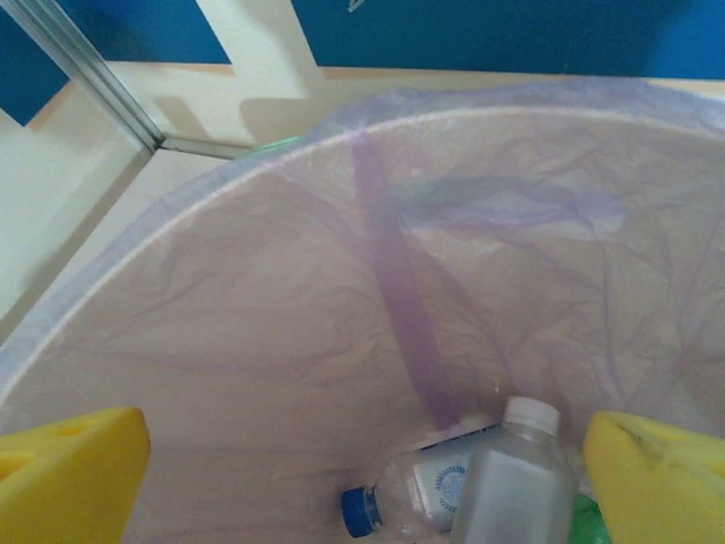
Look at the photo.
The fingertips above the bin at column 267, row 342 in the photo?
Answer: No
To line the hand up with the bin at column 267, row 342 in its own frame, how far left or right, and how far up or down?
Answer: Left: 42 millimeters, down: 42 millimeters
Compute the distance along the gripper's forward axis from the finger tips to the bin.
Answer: 90 millimeters
